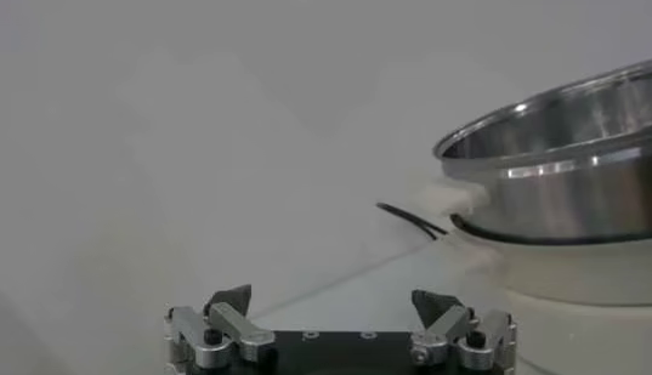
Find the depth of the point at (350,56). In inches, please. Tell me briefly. 27.0in.
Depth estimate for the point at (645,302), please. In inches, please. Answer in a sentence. The point at (645,302) sits about 12.1in away.
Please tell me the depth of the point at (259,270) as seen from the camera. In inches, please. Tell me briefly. Roughly 28.3in.
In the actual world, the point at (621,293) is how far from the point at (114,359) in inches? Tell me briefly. Straight line: 29.6in.
